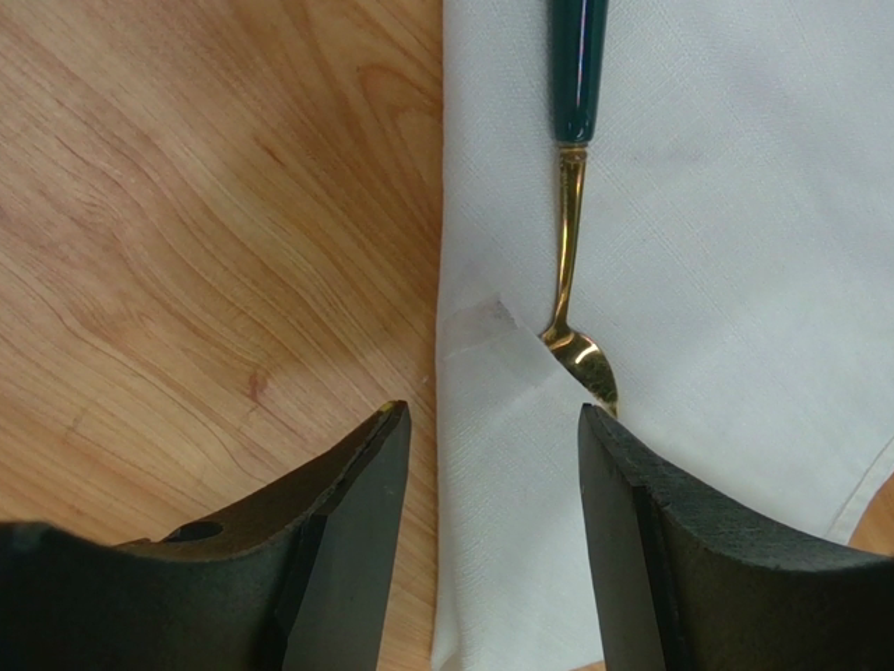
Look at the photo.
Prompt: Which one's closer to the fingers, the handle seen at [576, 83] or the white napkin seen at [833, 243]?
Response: The handle.

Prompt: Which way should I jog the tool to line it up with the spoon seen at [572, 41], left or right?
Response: Right.

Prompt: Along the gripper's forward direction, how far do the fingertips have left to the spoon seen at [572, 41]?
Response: 7.1 cm.

